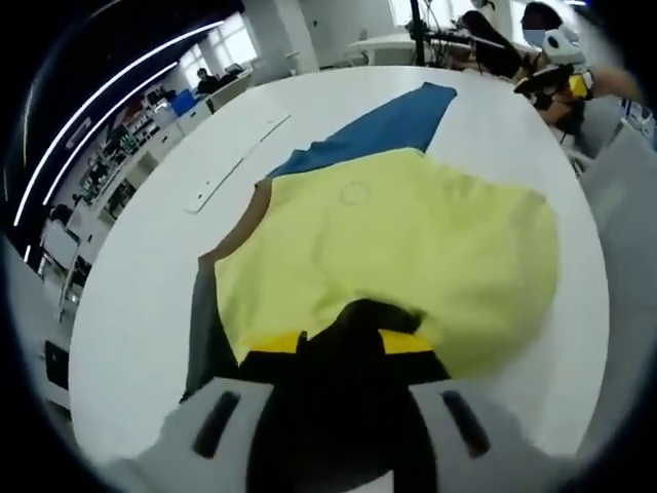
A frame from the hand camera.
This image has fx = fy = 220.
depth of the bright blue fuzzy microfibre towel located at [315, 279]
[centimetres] Not in view
